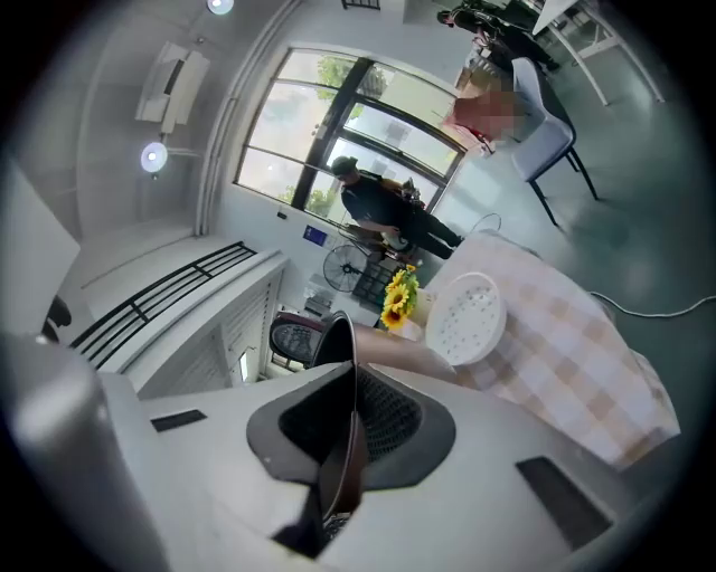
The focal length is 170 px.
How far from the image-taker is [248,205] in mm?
3110

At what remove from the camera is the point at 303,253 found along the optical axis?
3434mm

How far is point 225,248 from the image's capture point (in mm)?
2977

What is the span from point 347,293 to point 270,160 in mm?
3265

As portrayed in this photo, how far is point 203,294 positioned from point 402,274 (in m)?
2.463

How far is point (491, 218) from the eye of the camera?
140.1 cm

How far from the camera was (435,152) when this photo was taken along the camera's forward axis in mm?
2500

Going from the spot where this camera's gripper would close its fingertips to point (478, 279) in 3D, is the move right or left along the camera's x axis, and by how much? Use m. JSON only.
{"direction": "right", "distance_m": 0.295}

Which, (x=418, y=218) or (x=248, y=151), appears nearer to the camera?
(x=418, y=218)

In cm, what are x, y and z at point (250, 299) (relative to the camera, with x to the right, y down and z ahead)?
(-220.4, 35.8, 310.4)

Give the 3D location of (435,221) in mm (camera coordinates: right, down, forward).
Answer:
(789, -618, 1573)

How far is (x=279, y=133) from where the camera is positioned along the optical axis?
258.6cm

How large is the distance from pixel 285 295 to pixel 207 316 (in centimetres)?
235.2

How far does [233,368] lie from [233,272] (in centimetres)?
211.6

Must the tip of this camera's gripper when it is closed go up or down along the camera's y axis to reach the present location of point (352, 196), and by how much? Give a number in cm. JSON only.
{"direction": "up", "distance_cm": 80.7}

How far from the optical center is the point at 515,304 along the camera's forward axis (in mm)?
247

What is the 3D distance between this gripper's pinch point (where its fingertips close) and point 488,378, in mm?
294

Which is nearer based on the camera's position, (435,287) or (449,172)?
(435,287)

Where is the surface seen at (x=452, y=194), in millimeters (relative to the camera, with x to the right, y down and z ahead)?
(1582, -1469, 2427)

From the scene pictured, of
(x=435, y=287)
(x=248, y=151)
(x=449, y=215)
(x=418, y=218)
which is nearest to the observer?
(x=435, y=287)

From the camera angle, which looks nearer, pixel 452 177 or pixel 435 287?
pixel 435 287

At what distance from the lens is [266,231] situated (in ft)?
10.896

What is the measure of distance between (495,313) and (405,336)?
1.172ft

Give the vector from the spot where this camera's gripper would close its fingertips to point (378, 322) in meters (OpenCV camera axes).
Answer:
(0.425, 0.750, 3.226)

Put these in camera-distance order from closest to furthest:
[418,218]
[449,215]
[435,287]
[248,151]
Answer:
[435,287] < [418,218] < [449,215] < [248,151]

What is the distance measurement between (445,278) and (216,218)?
192.45 inches

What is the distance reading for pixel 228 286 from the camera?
2.143 meters
